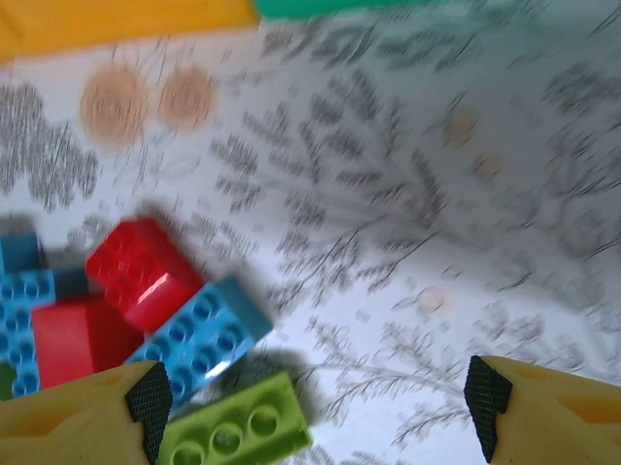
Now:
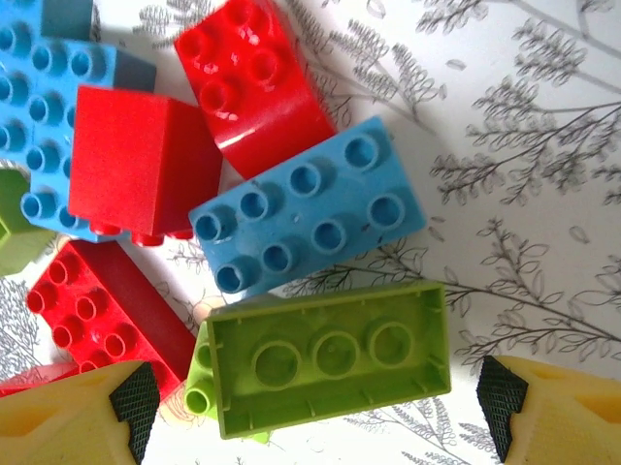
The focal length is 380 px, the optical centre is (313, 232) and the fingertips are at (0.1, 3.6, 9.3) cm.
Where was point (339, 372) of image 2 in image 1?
[231, 452]
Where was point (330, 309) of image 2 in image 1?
[215, 411]
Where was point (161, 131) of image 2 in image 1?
[85, 326]
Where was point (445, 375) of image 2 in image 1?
[307, 433]
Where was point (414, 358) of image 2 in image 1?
[282, 427]
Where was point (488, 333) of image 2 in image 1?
[335, 393]
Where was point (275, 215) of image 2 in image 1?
[168, 357]
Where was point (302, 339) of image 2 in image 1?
[202, 437]
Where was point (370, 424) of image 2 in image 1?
out of view
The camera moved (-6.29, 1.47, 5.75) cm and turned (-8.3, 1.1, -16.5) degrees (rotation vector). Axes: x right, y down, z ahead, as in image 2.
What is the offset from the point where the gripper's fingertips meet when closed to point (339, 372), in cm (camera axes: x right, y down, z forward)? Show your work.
Match in image 1: (231, 452)
Lens distortion: small
With the camera's turn undone = (231, 452) rotated by (8.3, -1.1, 16.5) degrees = (181, 355)
Parallax in x = 181 − 339 = -158 px
Pixels from centre = 181 − 313 = -132 px
Depth = (focal length × move right − pixels from centre × move ahead) / parallax = (380 × (-6.29) − (-132) × 5.75) / (-158) = (-2390.2 − (-759)) / (-158) = -1631.2 / (-158) = 10.3 cm
Right of the camera = (x − centre x) × depth / focal length = (339 − 313) × 10.3 / 380 = 0.7 cm
Down from the camera = (y − centre y) × depth / focal length = (372 − 232) × 10.3 / 380 = 3.8 cm
Offset = (right, down, depth) − fingertips = (0.7, 3.8, 10.3) − (0.1, 3.6, 9.3) = (0.6, 0.2, 1.0) cm
Would the fingertips close on that exact spot? maybe
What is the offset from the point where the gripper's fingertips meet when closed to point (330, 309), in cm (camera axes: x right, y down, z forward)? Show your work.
Match in image 1: (215, 411)
Lens distortion: small
With the camera's turn undone = (215, 411) rotated by (8.3, -1.1, 16.5) degrees = (175, 315)
Parallax in x = 175 − 330 = -155 px
Pixels from centre = 175 − 313 = -138 px
Depth = (focal length × move right − pixels from centre × move ahead) / parallax = (380 × (-6.29) − (-138) × 5.75) / (-155) = (-2390.2 − (-793.5)) / (-155) = -1596.7 / (-155) = 10.3 cm
Right of the camera = (x − centre x) × depth / focal length = (330 − 313) × 10.3 / 380 = 0.5 cm
Down from the camera = (y − centre y) × depth / focal length = (309 − 232) × 10.3 / 380 = 2.1 cm
Offset = (right, down, depth) − fingertips = (0.5, 2.1, 10.3) − (0.1, 3.6, 9.3) = (0.4, -1.5, 1.0) cm
Would the fingertips close on that exact spot? maybe
